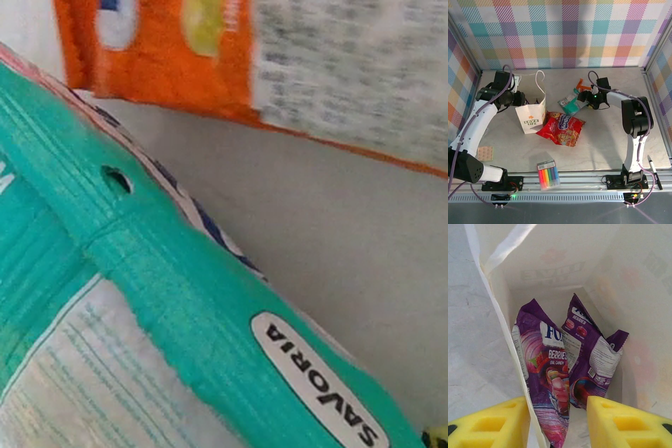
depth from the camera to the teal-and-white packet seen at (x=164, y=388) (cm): 6.9
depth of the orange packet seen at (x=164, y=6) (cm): 9.4
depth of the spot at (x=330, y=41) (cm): 7.4
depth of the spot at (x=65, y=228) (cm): 7.2
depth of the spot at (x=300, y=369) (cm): 6.7
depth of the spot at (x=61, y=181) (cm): 7.2
